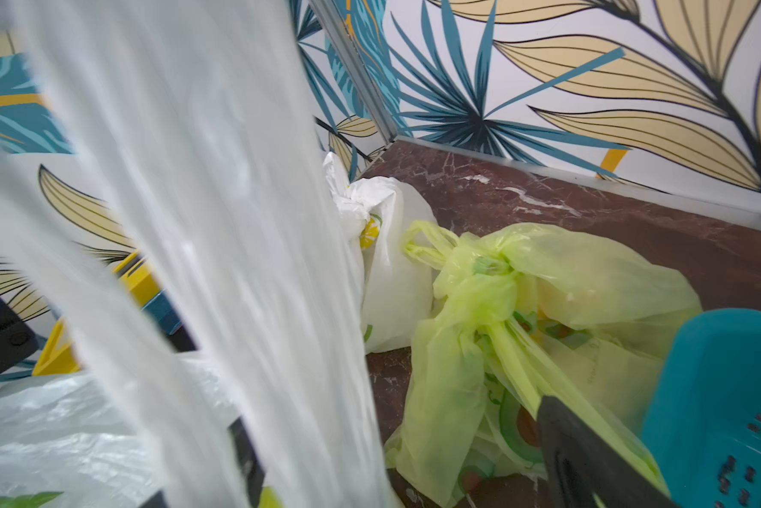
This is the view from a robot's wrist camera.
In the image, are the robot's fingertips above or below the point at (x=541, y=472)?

above

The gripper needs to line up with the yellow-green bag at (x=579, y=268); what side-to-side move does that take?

right: 11.8 cm

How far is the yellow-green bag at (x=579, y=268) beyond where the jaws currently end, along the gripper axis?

roughly 10.8 cm

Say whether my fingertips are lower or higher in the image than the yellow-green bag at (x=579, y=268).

lower

